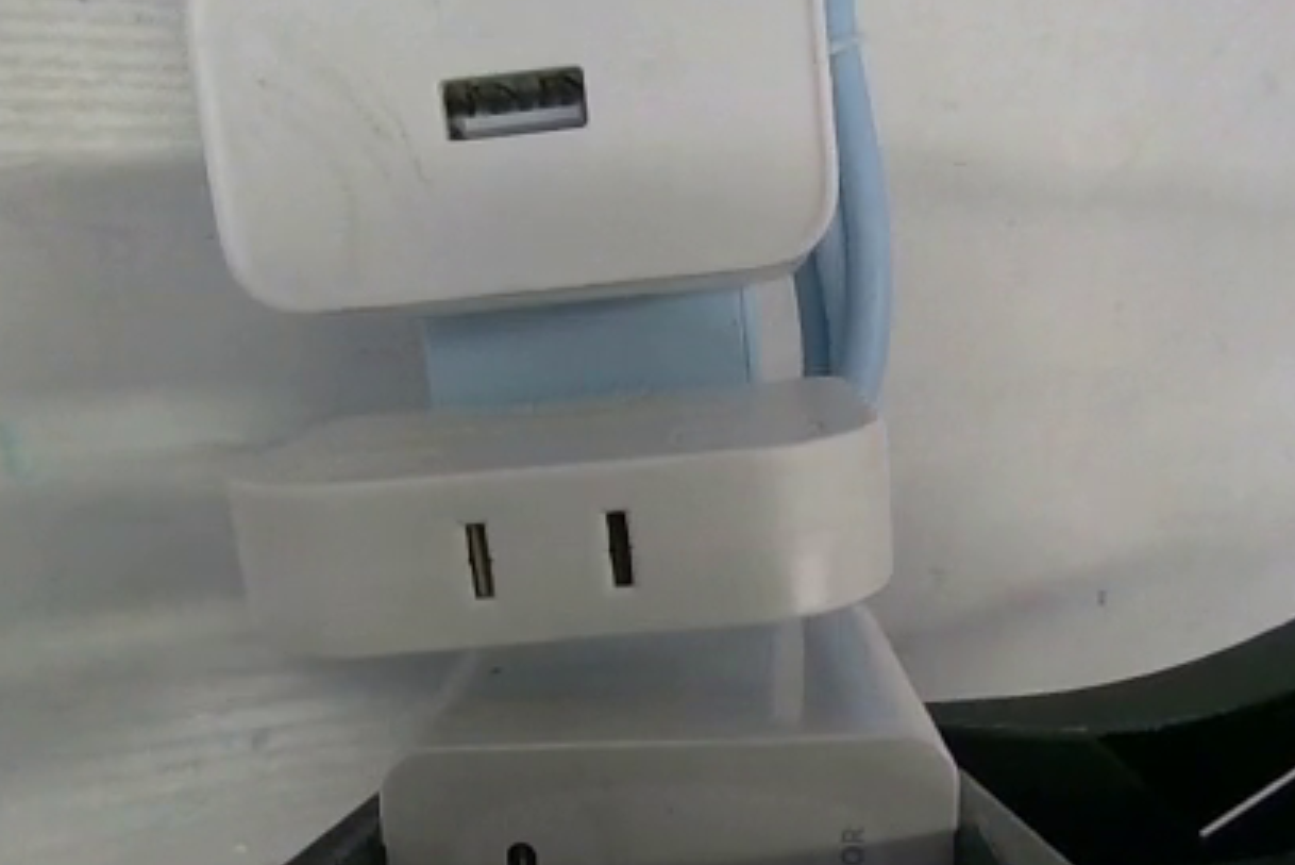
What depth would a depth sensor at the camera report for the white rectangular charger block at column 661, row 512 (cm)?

approximately 11.0cm

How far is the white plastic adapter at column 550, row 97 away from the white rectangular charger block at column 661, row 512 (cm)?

approximately 3.7cm

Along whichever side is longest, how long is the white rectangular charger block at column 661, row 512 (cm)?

approximately 5.8cm

